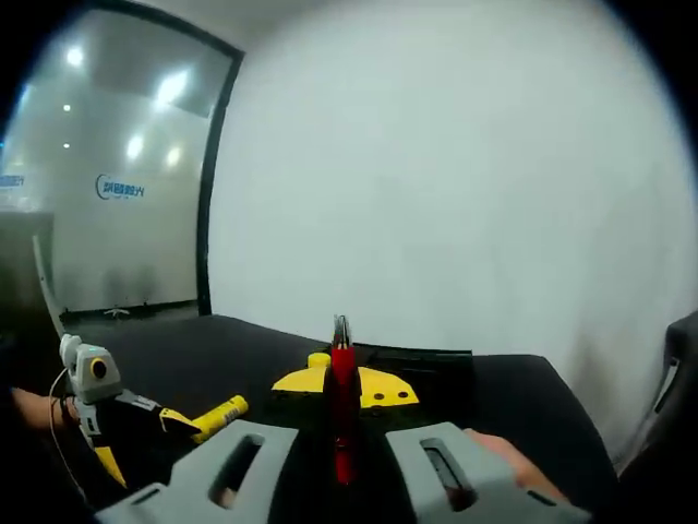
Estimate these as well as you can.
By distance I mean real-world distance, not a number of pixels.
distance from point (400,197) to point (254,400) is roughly 21 inches
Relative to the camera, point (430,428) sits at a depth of 2 inches.
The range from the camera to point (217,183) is 35 inches.
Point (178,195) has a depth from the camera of 31 inches.
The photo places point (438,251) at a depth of 20 inches.
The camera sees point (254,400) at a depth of 13 inches.
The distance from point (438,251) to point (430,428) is 20 inches.
